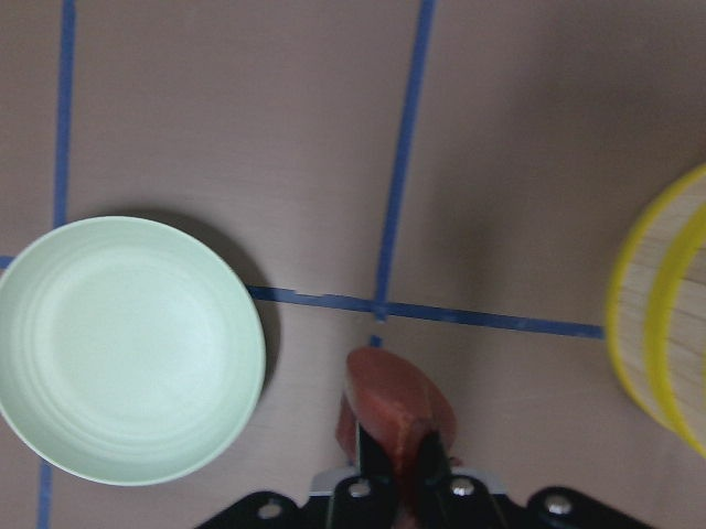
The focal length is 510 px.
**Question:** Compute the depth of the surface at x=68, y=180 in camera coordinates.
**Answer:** 36.9 cm

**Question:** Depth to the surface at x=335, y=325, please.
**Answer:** 38.4 cm

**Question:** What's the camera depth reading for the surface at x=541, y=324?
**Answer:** 38.2 cm

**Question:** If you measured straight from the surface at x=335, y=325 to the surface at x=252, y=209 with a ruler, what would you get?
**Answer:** 10.5 cm

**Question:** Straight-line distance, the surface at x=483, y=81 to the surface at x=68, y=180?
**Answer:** 30.3 cm

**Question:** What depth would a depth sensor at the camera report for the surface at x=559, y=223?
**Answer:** 36.9 cm

